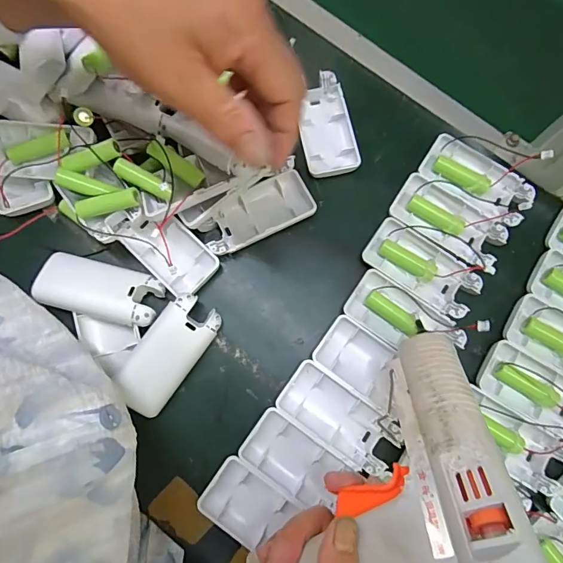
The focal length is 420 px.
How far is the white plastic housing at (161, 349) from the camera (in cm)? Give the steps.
Opposite edges: (212, 309), (136, 412)
Physical size ≈ 9.9 cm
Apparent size = √((212 − 136)² + (412 − 309)²) = 128 px
Depth = focal length × physical size ÷ apparent size = 420 × 9.9 ÷ 128 = 32.5 cm
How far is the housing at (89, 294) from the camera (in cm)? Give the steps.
Opposite edges: (34, 279), (156, 314)
Physical size ≈ 10.1 cm
Apparent size = √((156 − 34)² + (314 − 279)²) = 127 px
Depth = focal length × physical size ÷ apparent size = 420 × 10.1 ÷ 127 = 33.4 cm
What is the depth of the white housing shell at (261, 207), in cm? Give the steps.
Opposite edges: (207, 245), (312, 196)
Physical size ≈ 9.8 cm
Apparent size = √((312 − 207)² + (245 − 196)²) = 116 px
Depth = focal length × physical size ÷ apparent size = 420 × 9.8 ÷ 116 = 35.5 cm
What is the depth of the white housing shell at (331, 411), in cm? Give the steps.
Opposite edges: (281, 392), (388, 474)
Physical size ≈ 10.5 cm
Apparent size = √((388 − 281)² + (474 − 392)²) = 135 px
Depth = focal length × physical size ÷ apparent size = 420 × 10.5 ÷ 135 = 32.7 cm
